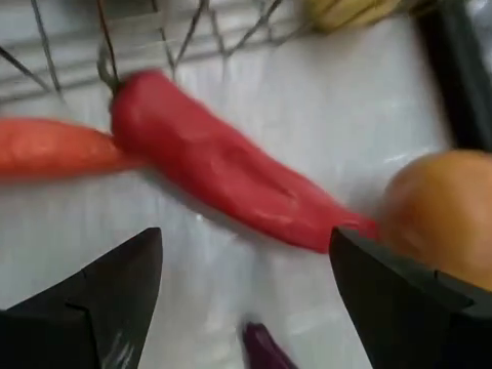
### If the orange at (472, 226) is struck on the side facing toward the red pepper at (221, 168), which way does it get knocked from the camera's view, right or left?
Right.

### If the orange at (472, 226) should be pushed toward the red pepper at (221, 168), do the fingers go on its right or left side in the camera image?
Right.

